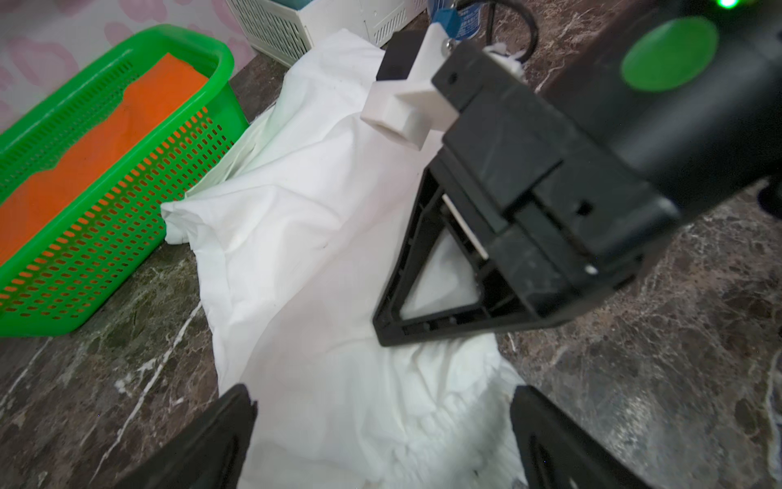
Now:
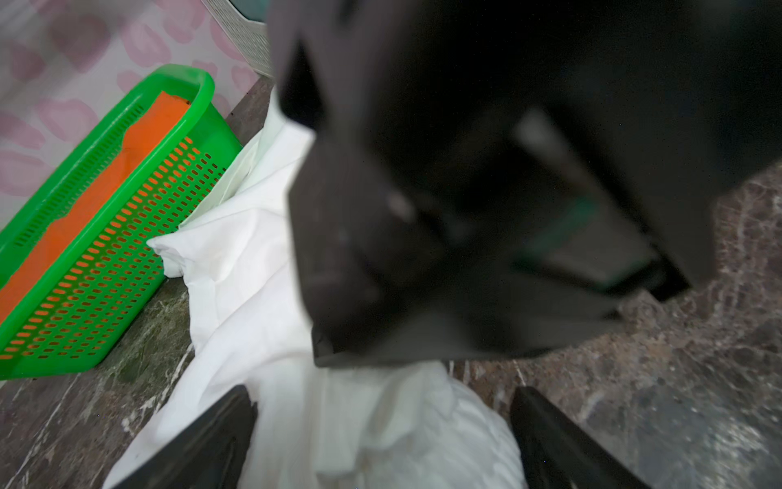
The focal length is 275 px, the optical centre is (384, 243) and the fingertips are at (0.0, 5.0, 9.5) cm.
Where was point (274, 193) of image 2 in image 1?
[288, 173]
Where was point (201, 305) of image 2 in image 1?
[210, 272]
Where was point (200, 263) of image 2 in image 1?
[217, 232]
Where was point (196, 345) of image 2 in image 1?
[208, 309]
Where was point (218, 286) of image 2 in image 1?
[228, 256]
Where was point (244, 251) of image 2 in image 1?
[258, 225]
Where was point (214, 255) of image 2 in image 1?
[230, 226]
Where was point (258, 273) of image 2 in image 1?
[274, 247]
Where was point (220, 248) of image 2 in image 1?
[236, 220]
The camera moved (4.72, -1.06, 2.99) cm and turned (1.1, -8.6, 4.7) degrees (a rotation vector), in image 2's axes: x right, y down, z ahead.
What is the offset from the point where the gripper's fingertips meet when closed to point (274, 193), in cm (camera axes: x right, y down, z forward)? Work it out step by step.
In image 1: (288, 173)
Lens distortion: small
Corrected for the turn = (288, 173) rotated by (-1.1, 8.6, -4.7) degrees = (328, 187)
Shift in x = 328 - 274 = 54 px
Pixels from centre = 328 - 384 = -56 px
Depth = (focal length * move right - pixels from centre * move ahead) / shift = (275 * 4.72 - (-56) * 2.99) / 54 = (1298 - (-167.44)) / 54 = 1465.44 / 54 = 27.1 cm
Right of the camera: about -10.8 cm
Down from the camera: about -4.6 cm
From the fingertips = (right, down, depth) - fingertips = (-10.8, -4.6, 27.1) - (0.0, 5.0, 9.5) = (-10.8, -9.6, 17.6) cm
Is that point where the fingertips would close? no
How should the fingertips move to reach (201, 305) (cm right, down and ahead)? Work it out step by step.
In image 1: (210, 272)
Lens distortion: small
Corrected for the turn = (210, 272) rotated by (-1.1, 8.6, -4.7) degrees = (266, 286)
Shift in x = 266 - 201 = 65 px
Pixels from centre = 266 - 384 = -118 px
Depth = (focal length * move right - pixels from centre * move ahead) / shift = (275 * 4.72 - (-118) * 2.99) / 65 = (1298 - (-352.82)) / 65 = 1650.82 / 65 = 25.4 cm
Right of the camera: about -16.9 cm
Down from the camera: about 5.4 cm
From the fingertips = (right, down, depth) - fingertips = (-16.9, 5.4, 25.4) - (0.0, 5.0, 9.5) = (-16.9, 0.4, 15.9) cm
Is that point where the fingertips would close? no
